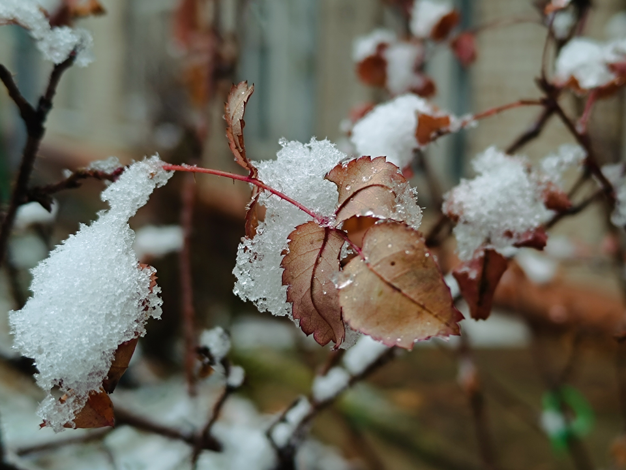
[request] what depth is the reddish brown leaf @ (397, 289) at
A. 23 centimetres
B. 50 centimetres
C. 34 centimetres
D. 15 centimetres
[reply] D.
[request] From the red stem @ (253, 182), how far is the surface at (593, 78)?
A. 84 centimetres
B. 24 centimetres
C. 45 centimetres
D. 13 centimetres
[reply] D.
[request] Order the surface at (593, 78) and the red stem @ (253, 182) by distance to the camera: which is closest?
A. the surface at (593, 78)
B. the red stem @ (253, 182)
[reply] B.
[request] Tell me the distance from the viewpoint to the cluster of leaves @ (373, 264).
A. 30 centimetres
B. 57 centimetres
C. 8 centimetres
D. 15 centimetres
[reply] D.
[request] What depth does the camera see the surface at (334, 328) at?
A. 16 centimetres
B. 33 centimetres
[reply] A.
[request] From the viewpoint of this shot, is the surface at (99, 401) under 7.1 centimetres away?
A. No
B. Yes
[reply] A.
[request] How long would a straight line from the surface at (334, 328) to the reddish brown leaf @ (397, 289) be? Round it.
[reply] 2 centimetres
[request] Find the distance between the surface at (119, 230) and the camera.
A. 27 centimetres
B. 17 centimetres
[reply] B.
